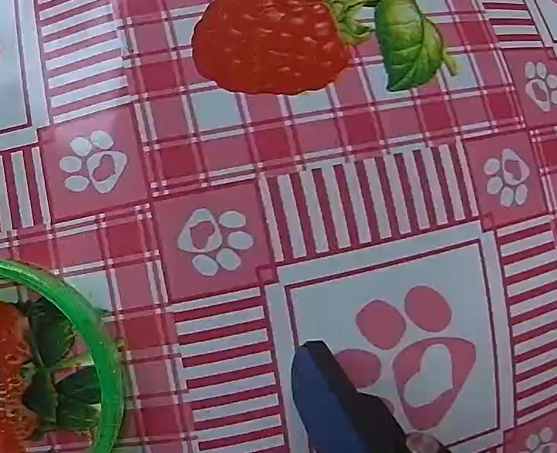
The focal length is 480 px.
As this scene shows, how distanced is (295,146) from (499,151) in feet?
0.234

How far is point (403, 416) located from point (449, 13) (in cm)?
13.1

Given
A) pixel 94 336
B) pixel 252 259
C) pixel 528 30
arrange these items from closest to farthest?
pixel 94 336, pixel 252 259, pixel 528 30

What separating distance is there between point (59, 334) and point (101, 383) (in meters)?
0.022

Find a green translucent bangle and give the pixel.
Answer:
(0, 363)

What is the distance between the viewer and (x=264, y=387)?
5.10 inches

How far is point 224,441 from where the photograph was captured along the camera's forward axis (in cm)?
12.7

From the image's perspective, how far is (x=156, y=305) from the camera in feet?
0.414

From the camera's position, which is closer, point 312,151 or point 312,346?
point 312,346

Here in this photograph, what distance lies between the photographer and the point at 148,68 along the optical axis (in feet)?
0.429

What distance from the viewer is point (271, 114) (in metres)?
0.136

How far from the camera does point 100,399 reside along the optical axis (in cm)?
11.2

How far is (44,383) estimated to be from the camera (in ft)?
0.393

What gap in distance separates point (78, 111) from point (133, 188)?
0.029 m

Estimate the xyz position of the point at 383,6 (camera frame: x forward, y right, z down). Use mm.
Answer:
(144, 39, -71)

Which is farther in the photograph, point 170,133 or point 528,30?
point 528,30

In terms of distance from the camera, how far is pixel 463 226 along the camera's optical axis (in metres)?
0.142

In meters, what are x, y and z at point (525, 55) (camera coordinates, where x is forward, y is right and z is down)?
(0.151, 0.096, -0.060)
